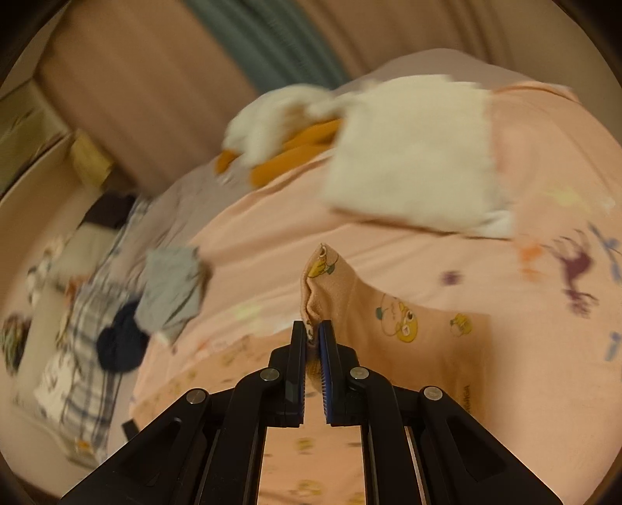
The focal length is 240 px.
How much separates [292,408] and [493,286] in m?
0.28

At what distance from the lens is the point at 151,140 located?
37.62 inches

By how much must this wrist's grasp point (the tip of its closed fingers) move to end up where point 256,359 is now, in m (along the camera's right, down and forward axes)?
(-0.090, 0.114, 0.226)

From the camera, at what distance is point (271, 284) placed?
0.44m

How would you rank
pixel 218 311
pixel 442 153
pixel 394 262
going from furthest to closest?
pixel 218 311 > pixel 394 262 > pixel 442 153

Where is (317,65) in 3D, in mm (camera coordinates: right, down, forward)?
(22, -867, 755)

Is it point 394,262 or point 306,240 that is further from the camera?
point 306,240

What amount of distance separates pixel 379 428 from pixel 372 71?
1186 mm

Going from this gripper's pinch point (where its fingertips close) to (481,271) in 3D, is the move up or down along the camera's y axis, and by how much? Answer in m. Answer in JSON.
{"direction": "up", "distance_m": 0.031}

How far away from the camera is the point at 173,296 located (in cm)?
53.2

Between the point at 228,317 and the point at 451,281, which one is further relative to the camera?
the point at 228,317

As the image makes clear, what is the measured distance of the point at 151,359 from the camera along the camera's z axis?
1.728ft

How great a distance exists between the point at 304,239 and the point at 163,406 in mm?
505

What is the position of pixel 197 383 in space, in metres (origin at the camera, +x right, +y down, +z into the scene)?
(-0.228, 0.232, 0.392)

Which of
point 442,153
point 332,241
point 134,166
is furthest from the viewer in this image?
point 134,166

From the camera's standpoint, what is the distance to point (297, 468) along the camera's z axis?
0.701 feet

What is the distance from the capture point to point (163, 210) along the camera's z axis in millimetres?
905

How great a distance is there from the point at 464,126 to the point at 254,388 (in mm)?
344

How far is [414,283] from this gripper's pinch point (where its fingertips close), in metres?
0.21

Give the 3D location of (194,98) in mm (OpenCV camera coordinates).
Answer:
(-574, -821, 843)

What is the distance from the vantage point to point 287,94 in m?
0.47

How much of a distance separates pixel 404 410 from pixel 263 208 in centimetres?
47.8

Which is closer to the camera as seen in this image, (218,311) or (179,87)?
(218,311)

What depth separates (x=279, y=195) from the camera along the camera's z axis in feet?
1.55

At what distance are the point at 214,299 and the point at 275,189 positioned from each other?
11.29 inches

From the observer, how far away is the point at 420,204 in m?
0.28

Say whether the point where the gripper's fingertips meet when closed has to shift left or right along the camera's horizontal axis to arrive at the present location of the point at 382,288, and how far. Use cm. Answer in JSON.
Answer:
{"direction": "right", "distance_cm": 9.4}
